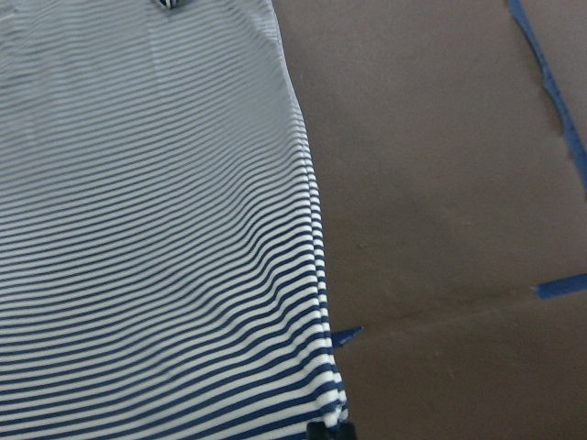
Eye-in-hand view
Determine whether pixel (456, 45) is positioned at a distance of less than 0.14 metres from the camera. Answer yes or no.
No.
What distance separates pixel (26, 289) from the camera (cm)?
Estimated at 25.6 centimetres.
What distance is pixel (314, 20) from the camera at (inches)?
Maybe 13.2 inches.
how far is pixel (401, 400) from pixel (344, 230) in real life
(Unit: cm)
I'd say 11.1 centimetres.
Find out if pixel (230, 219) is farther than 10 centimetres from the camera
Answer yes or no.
Yes.
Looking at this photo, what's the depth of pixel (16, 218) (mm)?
Roughly 286 millimetres from the viewpoint.
